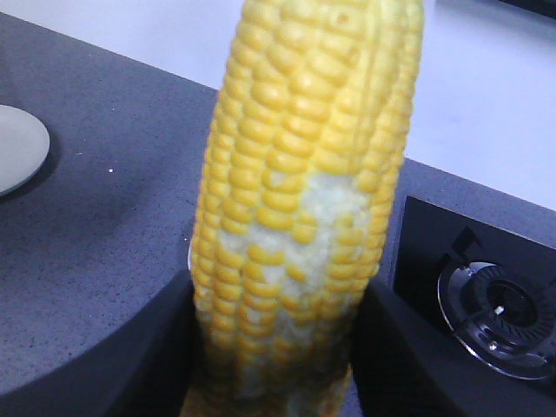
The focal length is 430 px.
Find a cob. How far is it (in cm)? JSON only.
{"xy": [304, 156], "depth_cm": 8.6}
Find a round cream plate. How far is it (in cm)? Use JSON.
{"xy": [23, 136], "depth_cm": 58.4}
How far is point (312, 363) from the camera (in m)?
0.073
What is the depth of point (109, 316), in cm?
45.3
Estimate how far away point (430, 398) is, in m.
0.072
